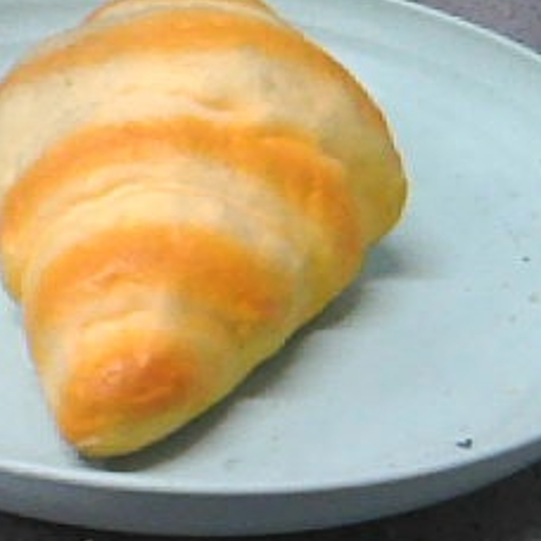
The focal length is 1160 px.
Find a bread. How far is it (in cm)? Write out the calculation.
Pixel: (188, 174)
Edge pixels: (12, 296), (356, 81)
Size in the image = sqrt((356 - 12)^2 + (296 - 81)^2) = 406 px
Actual size: about 7.4 cm
Distance = focal length * actual size / size in the image = 1160 * 7.4 / 406 = 21.1 cm
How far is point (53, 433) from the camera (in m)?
0.20
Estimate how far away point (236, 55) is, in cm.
20.5
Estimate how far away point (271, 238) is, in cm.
19.7
